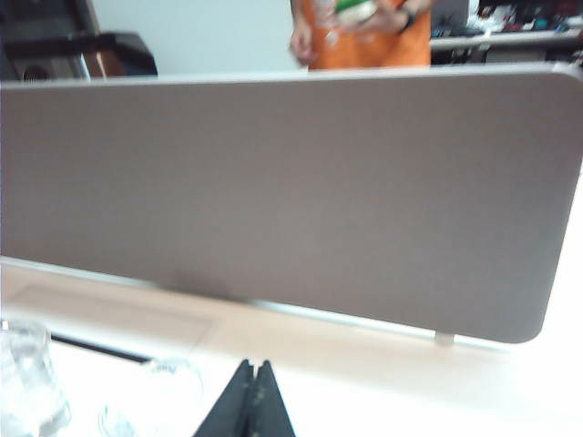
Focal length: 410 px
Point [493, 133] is 28.6cm above the table.
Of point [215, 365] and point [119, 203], point [215, 365] is lower.
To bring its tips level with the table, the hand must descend 34.5cm.
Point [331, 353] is 0.0cm above the table.
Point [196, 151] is 25.8cm above the table.
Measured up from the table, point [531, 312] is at 7.7cm.
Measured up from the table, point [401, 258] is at 13.2cm.
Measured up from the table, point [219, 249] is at 11.0cm.
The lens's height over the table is 42.3cm.
